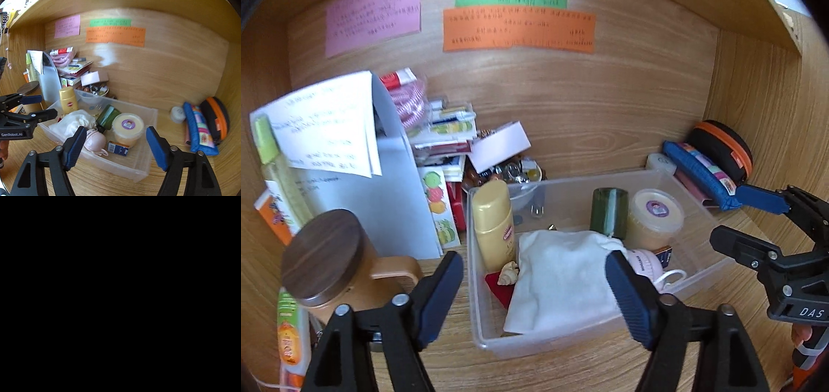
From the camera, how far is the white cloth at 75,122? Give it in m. 0.173 metres.
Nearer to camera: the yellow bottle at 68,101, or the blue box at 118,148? The blue box.
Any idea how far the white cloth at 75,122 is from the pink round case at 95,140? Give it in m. 0.051 metres.
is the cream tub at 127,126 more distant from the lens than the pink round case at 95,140 Yes.
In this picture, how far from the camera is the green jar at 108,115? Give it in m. 0.226 metres.
